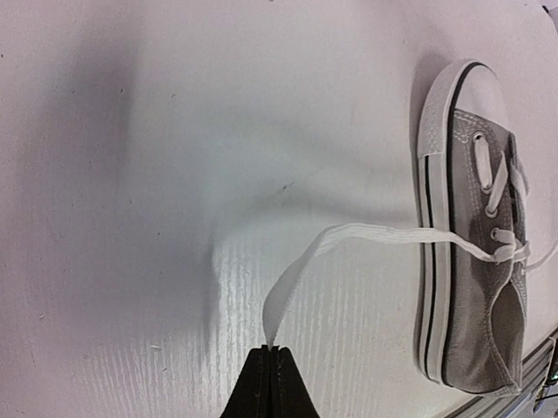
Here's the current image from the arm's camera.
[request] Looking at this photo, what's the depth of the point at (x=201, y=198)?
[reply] Depth: 140 mm.
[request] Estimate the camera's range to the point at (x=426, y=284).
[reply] The point at (x=426, y=284) sits about 191 mm away.
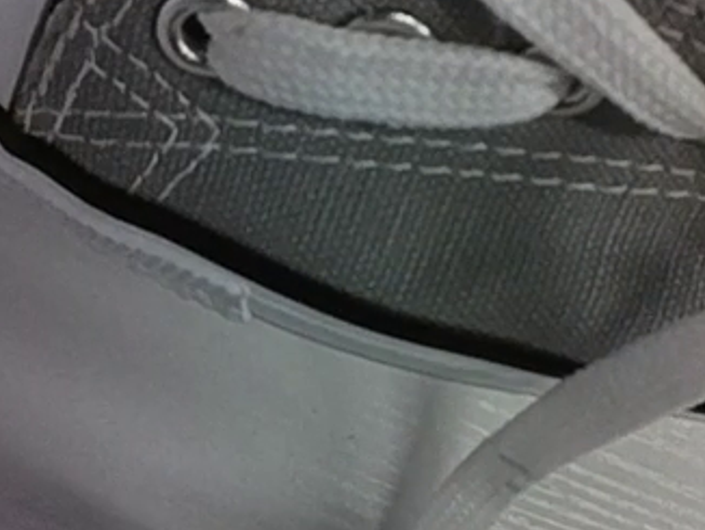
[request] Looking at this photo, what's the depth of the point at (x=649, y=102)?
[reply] Depth: 57 mm.
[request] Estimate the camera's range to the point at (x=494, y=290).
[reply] The point at (x=494, y=290) sits about 75 mm away.
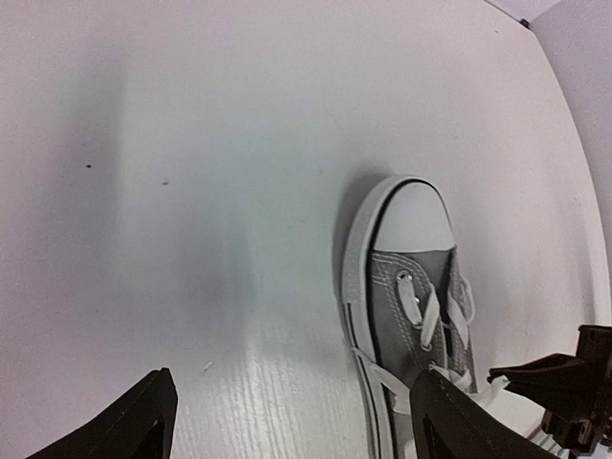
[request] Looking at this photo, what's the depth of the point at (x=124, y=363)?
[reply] Depth: 161 mm.
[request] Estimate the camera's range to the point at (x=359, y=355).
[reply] The point at (x=359, y=355) sits about 206 mm away.
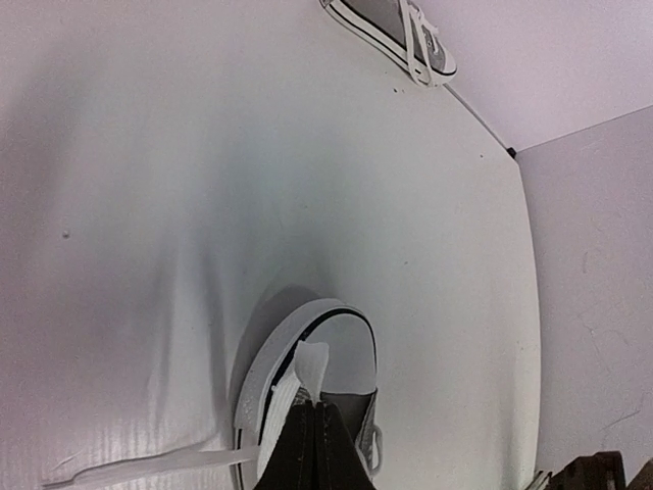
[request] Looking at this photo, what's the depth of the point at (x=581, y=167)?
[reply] Depth: 625 mm.
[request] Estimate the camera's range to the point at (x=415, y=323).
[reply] The point at (x=415, y=323) sits about 316 mm away.
